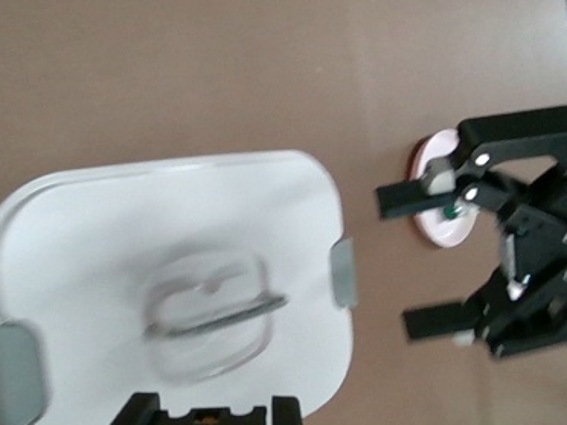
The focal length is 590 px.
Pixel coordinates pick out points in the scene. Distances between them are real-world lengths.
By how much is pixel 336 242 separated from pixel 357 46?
380 millimetres

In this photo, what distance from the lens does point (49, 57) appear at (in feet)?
1.702

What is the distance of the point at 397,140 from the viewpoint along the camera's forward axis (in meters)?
0.888

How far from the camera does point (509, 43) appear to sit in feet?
3.765

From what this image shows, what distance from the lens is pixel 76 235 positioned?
37.4cm

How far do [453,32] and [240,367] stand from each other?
0.747 metres

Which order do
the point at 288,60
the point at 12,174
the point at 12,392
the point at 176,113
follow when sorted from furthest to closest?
the point at 288,60 > the point at 176,113 > the point at 12,174 > the point at 12,392

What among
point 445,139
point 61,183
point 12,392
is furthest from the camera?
point 445,139

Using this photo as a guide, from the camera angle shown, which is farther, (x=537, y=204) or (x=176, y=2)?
(x=176, y=2)

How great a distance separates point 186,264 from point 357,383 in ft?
1.533

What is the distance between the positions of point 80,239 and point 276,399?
25.9cm

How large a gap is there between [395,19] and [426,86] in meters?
0.120

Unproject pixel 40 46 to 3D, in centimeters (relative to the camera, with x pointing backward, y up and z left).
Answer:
(-51.2, 14.7, 21.6)

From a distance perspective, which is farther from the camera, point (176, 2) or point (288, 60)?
point (288, 60)

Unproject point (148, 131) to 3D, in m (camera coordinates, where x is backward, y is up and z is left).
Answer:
(-0.589, 0.081, 0.136)

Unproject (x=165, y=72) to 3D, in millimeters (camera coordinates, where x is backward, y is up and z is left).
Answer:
(-603, 144, 122)

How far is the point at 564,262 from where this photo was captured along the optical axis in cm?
35.4

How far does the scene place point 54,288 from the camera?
363 mm

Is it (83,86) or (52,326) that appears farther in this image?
(83,86)

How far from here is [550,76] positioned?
127.7 centimetres

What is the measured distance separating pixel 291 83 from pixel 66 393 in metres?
0.483

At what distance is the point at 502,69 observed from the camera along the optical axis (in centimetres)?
112.3

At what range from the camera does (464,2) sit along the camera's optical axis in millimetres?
1029
